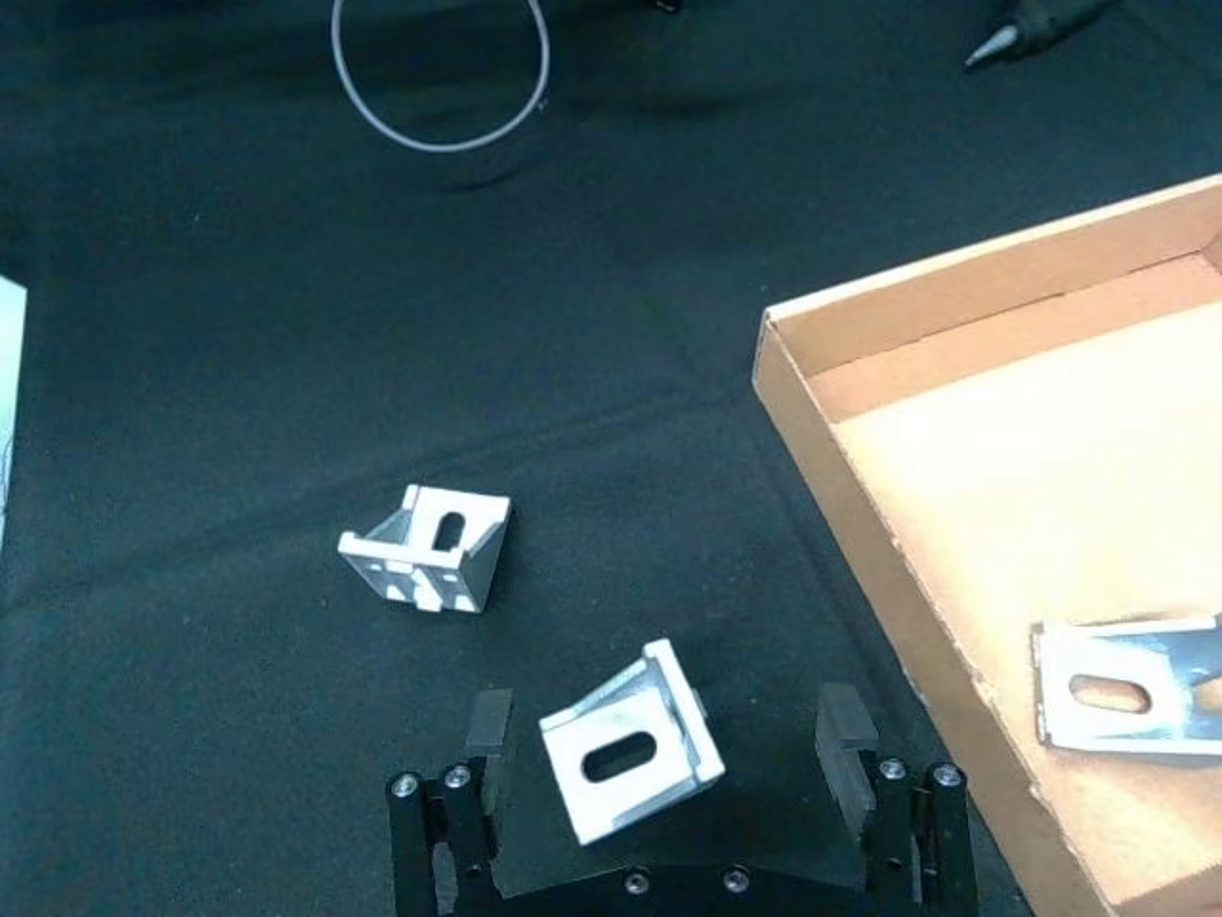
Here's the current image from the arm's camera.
How far should the jaws open to grab the small silver slotted angle iron?
(a) 10.5 cm (b) 6.1 cm (c) 2.1 cm (d) 3.6 cm
Answer: (d)
From this vantage point, how far off is the small silver slotted angle iron?
(a) 36.2 cm (b) 21.5 cm
Answer: (b)
What is the depth value of the shallow tan cardboard box?
(a) 10.5 cm (b) 20.9 cm
Answer: (b)
